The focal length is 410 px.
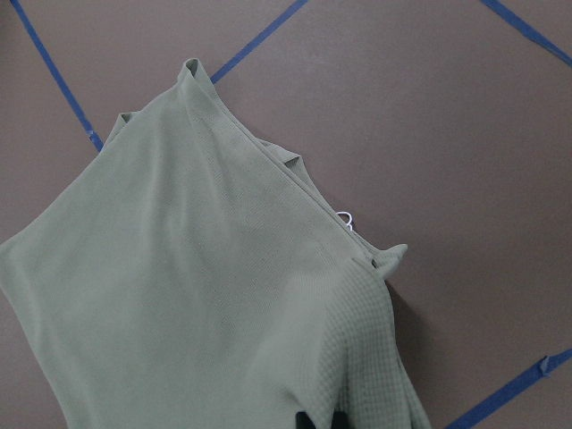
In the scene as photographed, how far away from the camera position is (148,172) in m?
0.442

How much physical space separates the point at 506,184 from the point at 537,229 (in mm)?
42

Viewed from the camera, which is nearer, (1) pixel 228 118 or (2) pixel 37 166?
(1) pixel 228 118

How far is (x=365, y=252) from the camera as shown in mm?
348

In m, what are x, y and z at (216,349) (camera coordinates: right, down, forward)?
(-0.062, 0.120, 0.364)

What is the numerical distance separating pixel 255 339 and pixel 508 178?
0.816 ft

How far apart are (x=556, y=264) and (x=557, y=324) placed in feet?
0.148

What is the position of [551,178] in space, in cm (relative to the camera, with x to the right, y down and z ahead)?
(21.0, -2.8, 32.8)

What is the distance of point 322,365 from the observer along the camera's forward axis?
144 millimetres

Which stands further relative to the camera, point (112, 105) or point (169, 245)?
point (112, 105)

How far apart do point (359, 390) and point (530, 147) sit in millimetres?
283

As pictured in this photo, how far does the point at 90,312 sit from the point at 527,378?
40.1 centimetres

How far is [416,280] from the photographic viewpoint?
34.0cm

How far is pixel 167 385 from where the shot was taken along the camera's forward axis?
0.380m

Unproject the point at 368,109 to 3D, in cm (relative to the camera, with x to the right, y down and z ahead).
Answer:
(7.6, -9.7, 38.7)

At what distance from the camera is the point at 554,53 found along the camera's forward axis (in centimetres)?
34.8

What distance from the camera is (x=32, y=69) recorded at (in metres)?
0.542

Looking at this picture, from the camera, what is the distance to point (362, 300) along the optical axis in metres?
0.170

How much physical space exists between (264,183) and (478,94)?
20.4 cm

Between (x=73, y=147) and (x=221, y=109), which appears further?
(x=73, y=147)

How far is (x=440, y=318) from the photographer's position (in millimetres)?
328

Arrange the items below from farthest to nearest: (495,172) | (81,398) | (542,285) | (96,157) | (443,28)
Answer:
1. (96,157)
2. (81,398)
3. (443,28)
4. (495,172)
5. (542,285)

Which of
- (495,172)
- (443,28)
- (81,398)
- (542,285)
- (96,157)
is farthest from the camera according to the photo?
(96,157)
